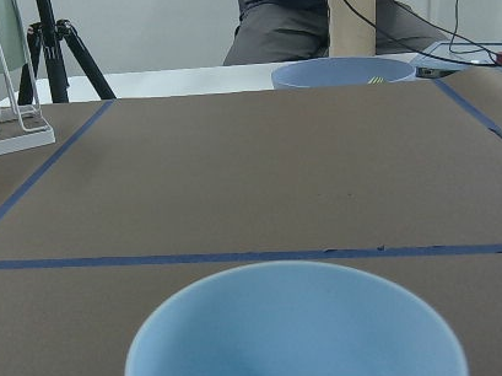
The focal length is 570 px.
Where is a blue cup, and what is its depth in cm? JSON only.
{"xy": [239, 361], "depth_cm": 15.7}
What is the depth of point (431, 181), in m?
0.417
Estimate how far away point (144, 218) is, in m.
0.402
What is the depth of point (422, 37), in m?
1.463
